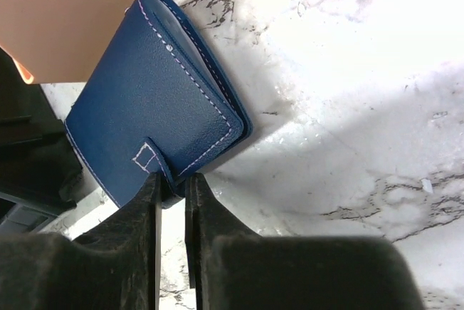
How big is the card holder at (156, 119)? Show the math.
Actual span ≈ 7.1 cm
Edge pixels: (102, 56), (203, 166)
Span in the image = √((203 − 102)² + (166 − 56)²) = 149 px
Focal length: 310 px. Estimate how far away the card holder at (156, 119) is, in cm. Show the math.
Distance from the camera = focal length × actual span ÷ span in the image = 310 × 7.1 ÷ 149 = 14.8 cm
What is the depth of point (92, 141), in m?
0.169
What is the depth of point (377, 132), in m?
0.114
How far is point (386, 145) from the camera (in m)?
0.113
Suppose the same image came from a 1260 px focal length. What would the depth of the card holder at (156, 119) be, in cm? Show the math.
Distance from the camera = focal length × actual span ÷ span in the image = 1260 × 7.1 ÷ 149 = 60.0 cm
